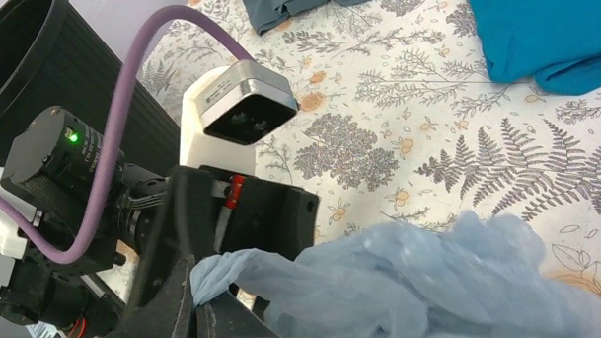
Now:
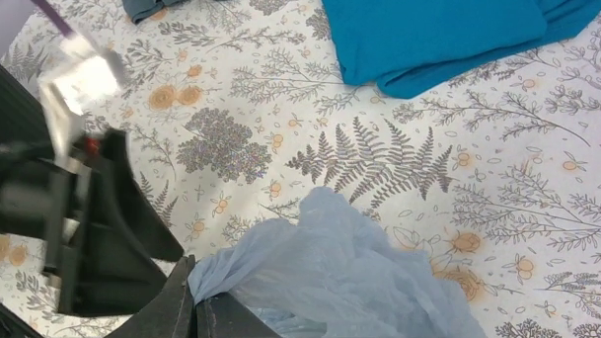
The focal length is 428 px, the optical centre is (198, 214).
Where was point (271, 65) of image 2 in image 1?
[403, 67]
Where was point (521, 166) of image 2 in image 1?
out of view
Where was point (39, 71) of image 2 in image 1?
[168, 85]
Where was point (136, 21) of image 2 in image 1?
[261, 32]
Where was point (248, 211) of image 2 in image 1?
[368, 219]
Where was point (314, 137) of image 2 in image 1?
[450, 142]
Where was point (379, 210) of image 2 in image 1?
[533, 223]
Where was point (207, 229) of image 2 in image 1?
[323, 237]
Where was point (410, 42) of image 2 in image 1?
[584, 27]
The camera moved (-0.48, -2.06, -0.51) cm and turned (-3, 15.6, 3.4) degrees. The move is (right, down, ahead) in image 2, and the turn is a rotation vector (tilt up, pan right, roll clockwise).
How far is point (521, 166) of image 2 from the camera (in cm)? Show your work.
Same point in image 1: out of view, so can't triangulate
Depth ≈ 37.3 cm
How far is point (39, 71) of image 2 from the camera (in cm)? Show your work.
Same point in image 1: (168, 85)
Lens distortion: small
Corrected for the turn = (168, 85) rotated by (3, -15.6, -3.4) degrees = (35, 57)
Parallax in y = 57 − 71 = -14 px
Pixels from centre = 57 − 214 = -157 px
Depth = (focal length × move down − pixels from centre × move ahead) / parallax = (428 × (-2.06) − (-157) × (-0.51)) / (-14) = (-881.68 − 80.07) / (-14) = -961.75 / (-14) = 68.7 cm
